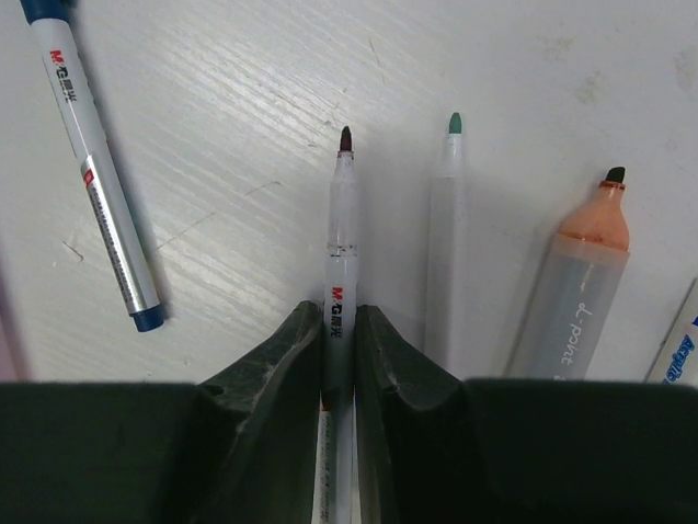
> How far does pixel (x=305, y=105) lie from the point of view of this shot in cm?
13.7 centimetres, roughly.
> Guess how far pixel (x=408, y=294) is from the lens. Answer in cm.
Maybe 14.9 centimetres.
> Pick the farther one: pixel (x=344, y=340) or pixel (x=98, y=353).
Pixel (x=98, y=353), it's more distant.
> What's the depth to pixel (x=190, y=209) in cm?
That's 14.3 centimetres.
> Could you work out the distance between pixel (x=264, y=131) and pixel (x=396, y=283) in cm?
Around 6.7 centimetres.
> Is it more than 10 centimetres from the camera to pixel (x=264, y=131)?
yes
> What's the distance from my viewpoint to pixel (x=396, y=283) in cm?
14.8 centimetres, roughly.
